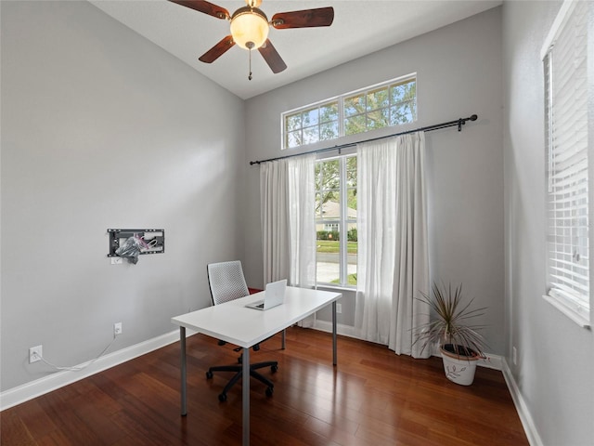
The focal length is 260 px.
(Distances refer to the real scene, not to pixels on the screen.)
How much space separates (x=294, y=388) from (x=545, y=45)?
2.80 meters

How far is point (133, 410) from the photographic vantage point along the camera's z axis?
190 cm

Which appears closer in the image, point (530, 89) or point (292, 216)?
point (530, 89)

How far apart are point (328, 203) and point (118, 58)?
2.78 m

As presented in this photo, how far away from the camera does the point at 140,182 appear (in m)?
2.81

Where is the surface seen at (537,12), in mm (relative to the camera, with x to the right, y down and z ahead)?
(1417, -1237, 1522)

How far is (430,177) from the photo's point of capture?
2713 mm

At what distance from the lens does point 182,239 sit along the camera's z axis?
3232 millimetres

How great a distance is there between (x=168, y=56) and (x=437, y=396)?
4.42m

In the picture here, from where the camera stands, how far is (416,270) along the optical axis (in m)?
2.63

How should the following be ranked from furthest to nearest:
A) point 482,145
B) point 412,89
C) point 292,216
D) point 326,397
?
point 292,216
point 412,89
point 482,145
point 326,397

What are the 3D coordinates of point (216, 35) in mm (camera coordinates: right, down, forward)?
(-877, -2043, 2826)

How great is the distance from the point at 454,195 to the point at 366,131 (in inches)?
49.1

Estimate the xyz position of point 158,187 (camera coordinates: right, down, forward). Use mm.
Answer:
(-1598, -412, 2980)

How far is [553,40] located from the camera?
4.36 ft

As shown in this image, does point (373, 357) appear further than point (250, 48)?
Yes

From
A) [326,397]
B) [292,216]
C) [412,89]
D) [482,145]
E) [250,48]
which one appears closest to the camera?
[250,48]

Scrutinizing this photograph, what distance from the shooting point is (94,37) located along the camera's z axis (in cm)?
247

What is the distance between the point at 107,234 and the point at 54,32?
5.84ft

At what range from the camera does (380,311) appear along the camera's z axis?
2908mm

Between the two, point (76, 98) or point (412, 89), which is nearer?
point (76, 98)

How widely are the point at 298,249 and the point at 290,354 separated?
1278 millimetres

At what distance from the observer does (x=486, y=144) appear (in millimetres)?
2451
